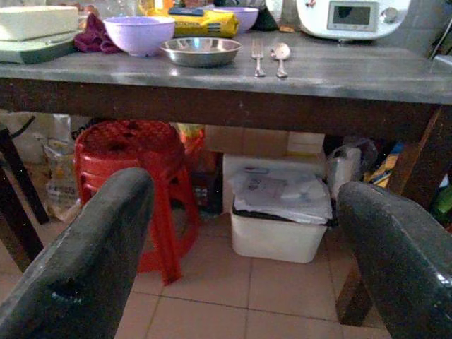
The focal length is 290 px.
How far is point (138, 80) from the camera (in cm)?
47.8
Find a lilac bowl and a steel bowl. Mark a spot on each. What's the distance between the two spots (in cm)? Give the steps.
Lilac bowl: pixel (138, 35), depth ≈ 54.3 cm
Steel bowl: pixel (186, 54), depth ≈ 49.3 cm
Difference across the image ≈ 11.3 cm
Depth difference = 54.3 - 49.3 = 5.0 cm
Straight-line distance = √(difference across the image² + depth difference²) = √(11.3² + 5.0²) = 12.4 cm
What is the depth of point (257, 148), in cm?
105.6
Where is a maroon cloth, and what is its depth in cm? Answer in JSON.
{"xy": [94, 39], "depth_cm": 62.3}
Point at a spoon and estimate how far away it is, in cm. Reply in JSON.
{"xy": [281, 52], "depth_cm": 57.8}
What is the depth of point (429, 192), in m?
0.544
